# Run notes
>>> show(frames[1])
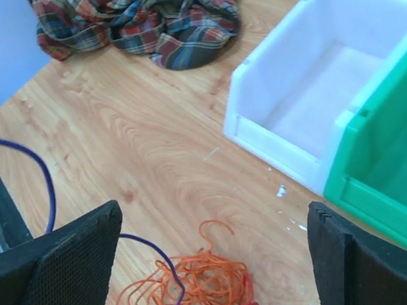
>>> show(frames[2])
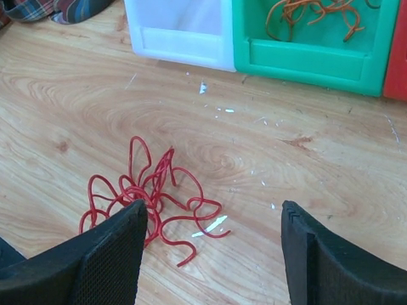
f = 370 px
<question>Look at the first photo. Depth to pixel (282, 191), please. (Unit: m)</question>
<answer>Depth: 0.344m.</answer>
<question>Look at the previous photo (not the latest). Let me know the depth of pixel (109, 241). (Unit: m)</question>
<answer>Approximately 0.135m.</answer>
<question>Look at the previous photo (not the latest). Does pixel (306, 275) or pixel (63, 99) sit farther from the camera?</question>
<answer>Pixel (63, 99) is further.</answer>
